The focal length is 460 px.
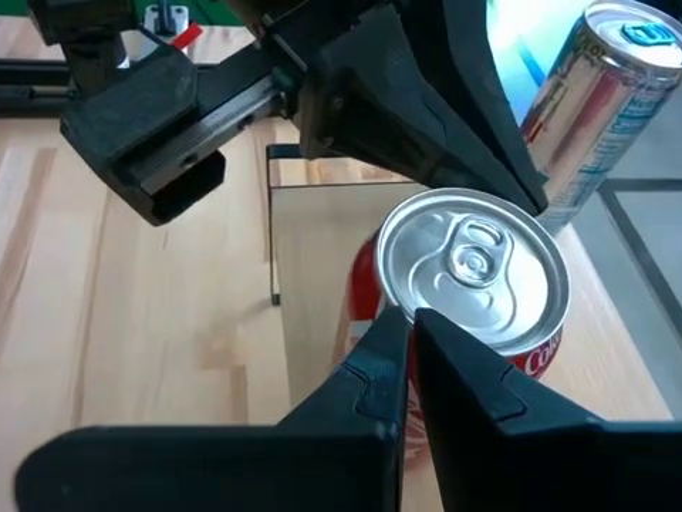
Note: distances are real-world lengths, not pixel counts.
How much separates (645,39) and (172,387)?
0.37 meters

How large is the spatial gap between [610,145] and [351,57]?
150 mm

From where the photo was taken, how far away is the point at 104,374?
0.36 meters

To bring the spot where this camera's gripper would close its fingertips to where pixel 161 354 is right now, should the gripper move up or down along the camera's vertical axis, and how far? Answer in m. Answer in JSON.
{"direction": "down", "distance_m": 0.061}

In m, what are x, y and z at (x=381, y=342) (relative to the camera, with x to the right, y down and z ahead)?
(0.008, 0.016, 0.085)

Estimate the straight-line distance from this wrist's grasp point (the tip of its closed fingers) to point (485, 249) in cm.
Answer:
3.2

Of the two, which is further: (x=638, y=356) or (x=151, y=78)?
(x=638, y=356)

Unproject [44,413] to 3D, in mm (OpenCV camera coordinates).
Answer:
(-211, 112, 345)

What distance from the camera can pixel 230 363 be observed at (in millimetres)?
379

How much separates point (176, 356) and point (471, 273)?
0.32 metres

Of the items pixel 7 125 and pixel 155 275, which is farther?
pixel 7 125

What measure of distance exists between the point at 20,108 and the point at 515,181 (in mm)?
550

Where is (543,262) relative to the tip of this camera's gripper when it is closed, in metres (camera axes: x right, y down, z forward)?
(0.037, -0.016, 0.016)

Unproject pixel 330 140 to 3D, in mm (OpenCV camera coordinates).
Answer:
(-3, -40, 159)

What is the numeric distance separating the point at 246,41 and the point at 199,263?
1.168 feet

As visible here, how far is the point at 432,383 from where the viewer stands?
0.09 m

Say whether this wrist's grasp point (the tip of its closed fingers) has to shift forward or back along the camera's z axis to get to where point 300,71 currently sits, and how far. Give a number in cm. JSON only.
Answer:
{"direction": "forward", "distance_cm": 1.9}

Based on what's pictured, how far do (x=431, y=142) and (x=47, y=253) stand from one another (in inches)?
15.87

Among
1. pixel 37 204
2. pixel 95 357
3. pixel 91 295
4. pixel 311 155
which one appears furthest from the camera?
pixel 37 204

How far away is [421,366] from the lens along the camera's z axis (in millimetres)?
95

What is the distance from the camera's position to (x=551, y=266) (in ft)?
0.41

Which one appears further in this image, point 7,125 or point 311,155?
point 7,125

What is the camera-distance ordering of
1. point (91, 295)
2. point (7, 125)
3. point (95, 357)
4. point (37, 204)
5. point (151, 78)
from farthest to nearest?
point (7, 125) > point (37, 204) > point (91, 295) > point (95, 357) > point (151, 78)

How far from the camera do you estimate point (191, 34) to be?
0.58 metres

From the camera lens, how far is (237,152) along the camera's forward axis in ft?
1.70

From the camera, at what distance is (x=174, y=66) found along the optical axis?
111 millimetres

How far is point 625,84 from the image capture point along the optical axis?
182 mm
